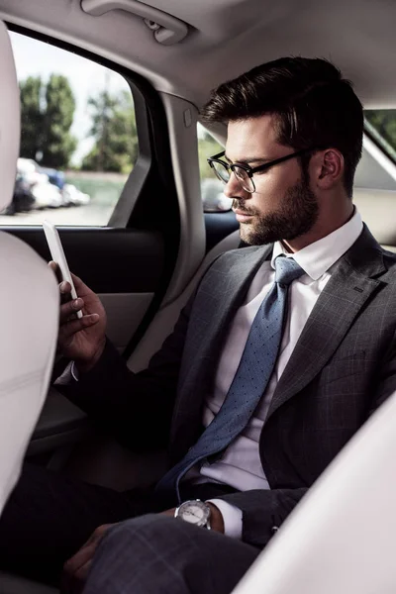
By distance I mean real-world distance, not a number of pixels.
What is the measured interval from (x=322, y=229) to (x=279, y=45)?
559 mm

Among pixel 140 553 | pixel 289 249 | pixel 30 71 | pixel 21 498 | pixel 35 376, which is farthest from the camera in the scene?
pixel 30 71

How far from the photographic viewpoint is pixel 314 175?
1698 millimetres

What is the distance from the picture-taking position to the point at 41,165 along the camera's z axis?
2.32 m

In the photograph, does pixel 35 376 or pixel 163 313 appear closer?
pixel 35 376

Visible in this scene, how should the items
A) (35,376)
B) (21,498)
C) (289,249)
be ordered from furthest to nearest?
1. (289,249)
2. (21,498)
3. (35,376)

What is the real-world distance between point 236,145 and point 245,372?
535mm

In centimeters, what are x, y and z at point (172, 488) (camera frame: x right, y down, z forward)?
(-5, 40, 151)

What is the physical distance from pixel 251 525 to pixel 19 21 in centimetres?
125

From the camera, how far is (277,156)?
1.66m

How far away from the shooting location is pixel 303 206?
1.67 m

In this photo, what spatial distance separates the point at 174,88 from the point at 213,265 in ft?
2.01

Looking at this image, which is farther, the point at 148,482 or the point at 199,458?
the point at 148,482

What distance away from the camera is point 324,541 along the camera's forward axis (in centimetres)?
63

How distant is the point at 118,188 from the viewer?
7.79 feet

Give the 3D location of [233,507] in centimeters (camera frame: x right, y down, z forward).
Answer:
(6, 37, 127)

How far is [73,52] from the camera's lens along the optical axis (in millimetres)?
1910

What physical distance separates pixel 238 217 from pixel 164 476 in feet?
2.03

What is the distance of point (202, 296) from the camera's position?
1755 mm

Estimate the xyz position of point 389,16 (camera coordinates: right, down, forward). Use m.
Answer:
(0.44, -0.65, 1.70)

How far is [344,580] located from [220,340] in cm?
101

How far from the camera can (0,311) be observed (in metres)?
0.88

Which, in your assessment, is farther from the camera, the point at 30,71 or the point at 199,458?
the point at 30,71
